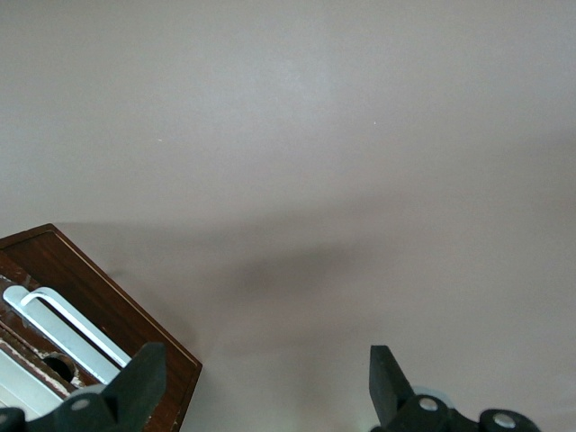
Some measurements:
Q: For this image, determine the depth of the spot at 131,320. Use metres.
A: Looks like 0.568 metres.
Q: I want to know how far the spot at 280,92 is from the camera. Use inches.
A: It's about 21.1 inches away.
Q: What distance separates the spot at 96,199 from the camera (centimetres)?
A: That's 58.0 centimetres.
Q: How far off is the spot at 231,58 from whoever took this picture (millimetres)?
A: It's roughly 523 millimetres from the lens.
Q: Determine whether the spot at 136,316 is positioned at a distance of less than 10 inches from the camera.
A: Nope.
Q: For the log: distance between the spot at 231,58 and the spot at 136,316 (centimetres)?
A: 44.5 centimetres or so.
